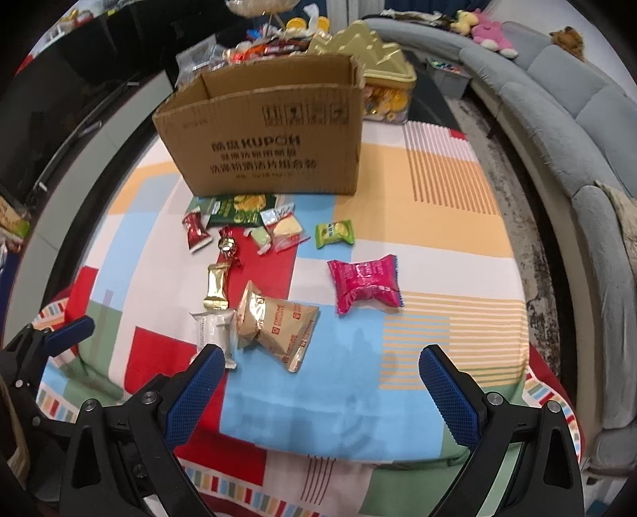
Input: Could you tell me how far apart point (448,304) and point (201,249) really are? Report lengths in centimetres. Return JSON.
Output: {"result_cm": 30.0}
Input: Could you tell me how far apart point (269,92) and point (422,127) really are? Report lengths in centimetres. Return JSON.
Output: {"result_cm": 32.9}
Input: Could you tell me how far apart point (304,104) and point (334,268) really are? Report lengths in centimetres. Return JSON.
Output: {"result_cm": 16.5}
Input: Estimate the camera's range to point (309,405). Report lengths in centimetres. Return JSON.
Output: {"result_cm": 20.8}
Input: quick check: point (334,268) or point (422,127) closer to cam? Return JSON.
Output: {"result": "point (334,268)"}
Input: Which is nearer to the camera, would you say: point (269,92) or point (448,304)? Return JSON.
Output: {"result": "point (269,92)"}
